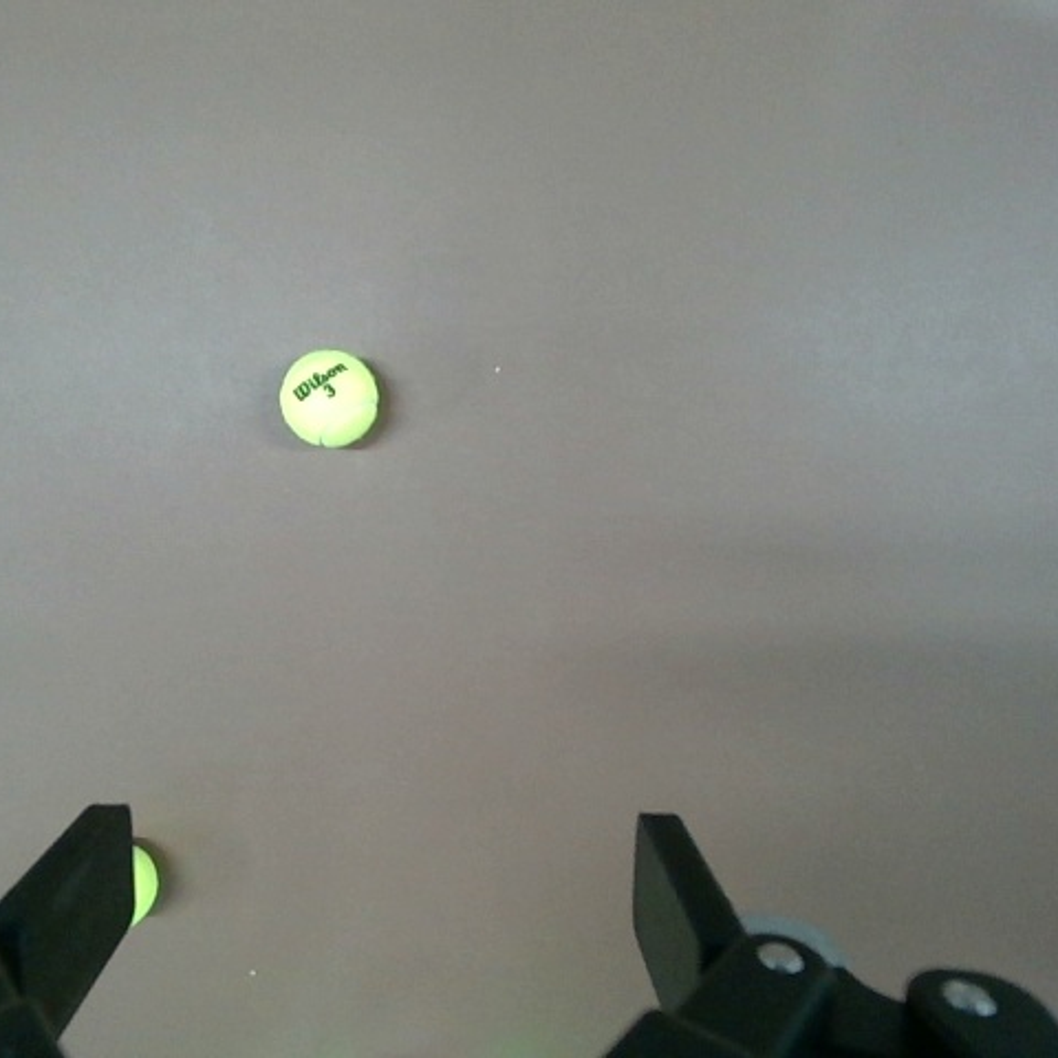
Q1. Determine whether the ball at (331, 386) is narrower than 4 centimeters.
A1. No

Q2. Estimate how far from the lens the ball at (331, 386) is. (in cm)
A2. 58.5 centimeters

